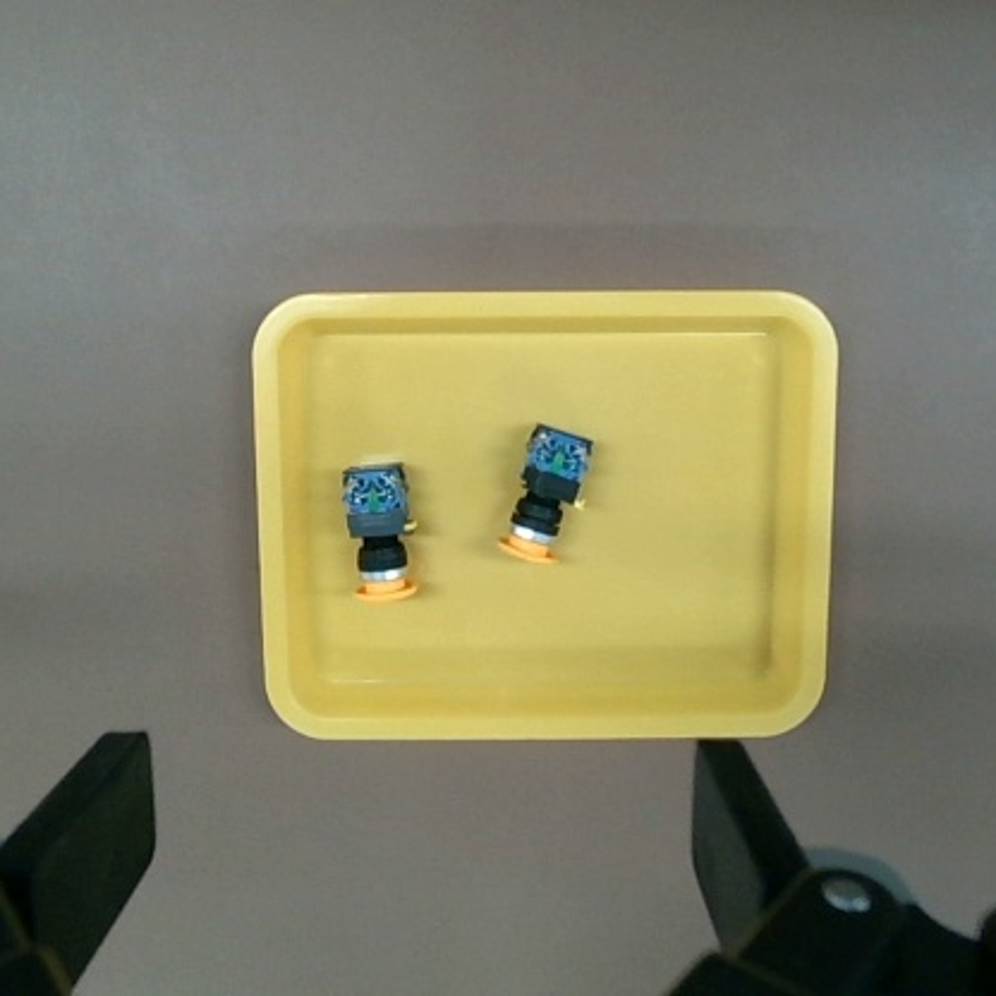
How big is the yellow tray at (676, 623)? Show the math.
Actual size ≈ 33.3 cm
Edges: (260, 516), (830, 513)
Apparent size = √((830 - 260)² + (516 - 513)²) = 570 px
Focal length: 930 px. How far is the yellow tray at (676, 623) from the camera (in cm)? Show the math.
Depth = focal length × actual size / apparent size = 930 × 33.3 / 570 = 54.3 cm
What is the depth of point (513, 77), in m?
0.537
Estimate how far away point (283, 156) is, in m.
0.543
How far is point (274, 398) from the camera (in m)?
0.529
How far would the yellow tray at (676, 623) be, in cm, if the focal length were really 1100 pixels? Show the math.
Depth = focal length × actual size / apparent size = 1100 × 33.3 / 570 = 64.3 cm
